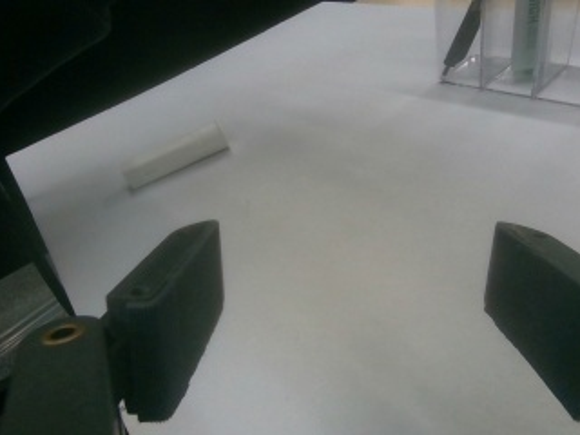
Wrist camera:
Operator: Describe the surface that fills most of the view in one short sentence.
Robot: It is a plain, smooth white tabletop or sheet.
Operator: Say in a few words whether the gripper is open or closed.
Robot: Open, holding nothing
Operator: If I'm looking through this camera, how far away is the spot near x=174, y=156 in millimetres?
Robot: It's 336 millimeters away.
Operator: What's the camera's distance to the surface at x=537, y=100 in millimetres?
Robot: Looks like 280 millimeters.
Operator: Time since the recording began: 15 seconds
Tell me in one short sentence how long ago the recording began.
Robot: The recording began 15 seconds ago.
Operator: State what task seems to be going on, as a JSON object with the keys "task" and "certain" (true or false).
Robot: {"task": "possibly picking up the small white bar-shaped object", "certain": false}
